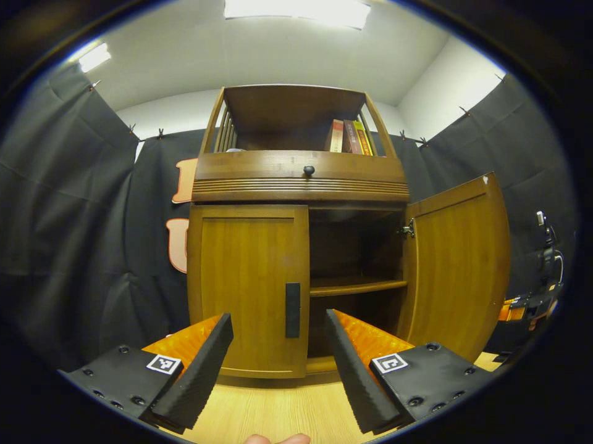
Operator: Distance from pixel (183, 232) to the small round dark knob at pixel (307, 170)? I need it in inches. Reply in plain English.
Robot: roughly 31.3 in
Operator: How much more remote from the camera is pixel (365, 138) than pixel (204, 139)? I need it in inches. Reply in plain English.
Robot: Looks like 6.5 in.
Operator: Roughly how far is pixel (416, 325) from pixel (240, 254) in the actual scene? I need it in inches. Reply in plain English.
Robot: Approximately 18.7 in.
